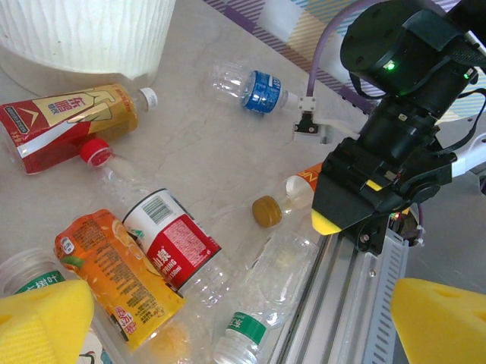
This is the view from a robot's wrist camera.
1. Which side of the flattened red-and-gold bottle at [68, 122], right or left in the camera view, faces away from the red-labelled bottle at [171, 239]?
left
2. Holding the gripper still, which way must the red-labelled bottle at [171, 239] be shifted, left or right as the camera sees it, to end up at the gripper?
right
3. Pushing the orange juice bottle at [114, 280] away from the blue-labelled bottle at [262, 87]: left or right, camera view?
left
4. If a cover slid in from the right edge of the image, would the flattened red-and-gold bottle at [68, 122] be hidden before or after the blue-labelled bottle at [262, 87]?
after
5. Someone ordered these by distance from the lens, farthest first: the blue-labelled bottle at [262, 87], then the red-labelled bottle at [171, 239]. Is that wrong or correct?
correct
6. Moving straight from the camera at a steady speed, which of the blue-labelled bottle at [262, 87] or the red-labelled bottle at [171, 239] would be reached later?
the blue-labelled bottle
